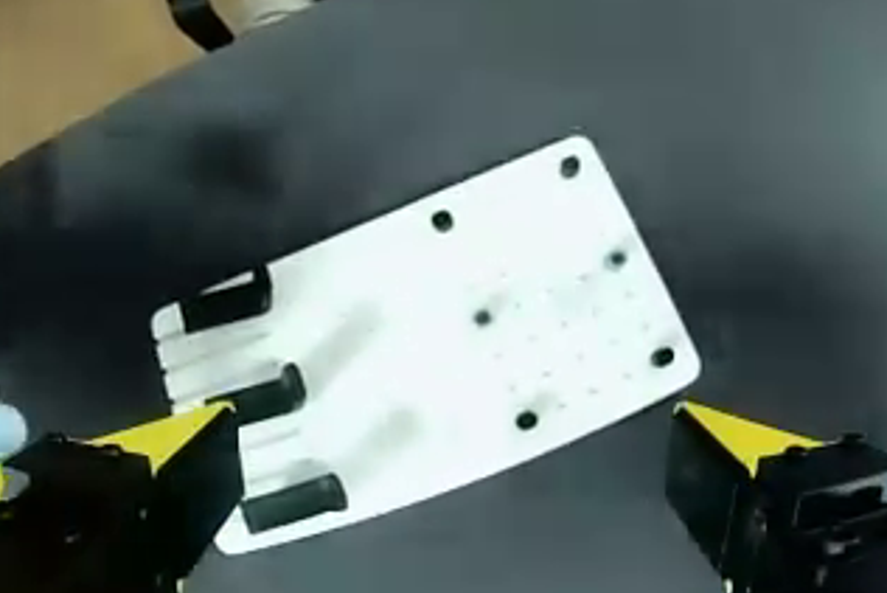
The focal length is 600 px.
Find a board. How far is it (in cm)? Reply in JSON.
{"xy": [453, 313], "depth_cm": 32.5}
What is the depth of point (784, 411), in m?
0.295
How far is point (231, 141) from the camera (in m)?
0.385
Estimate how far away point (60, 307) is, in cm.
35.5
